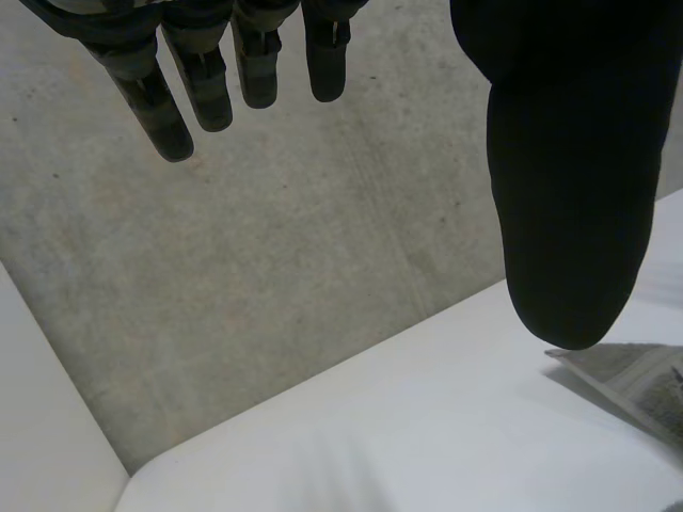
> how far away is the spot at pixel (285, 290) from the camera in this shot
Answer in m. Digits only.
0.711
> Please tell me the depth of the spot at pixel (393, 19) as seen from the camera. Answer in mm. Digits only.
702
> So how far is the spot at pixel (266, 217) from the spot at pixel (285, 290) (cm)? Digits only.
12.8
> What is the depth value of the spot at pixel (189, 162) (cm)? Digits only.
66.0
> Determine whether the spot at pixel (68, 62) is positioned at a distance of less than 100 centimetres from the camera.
yes
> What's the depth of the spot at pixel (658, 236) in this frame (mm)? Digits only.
686
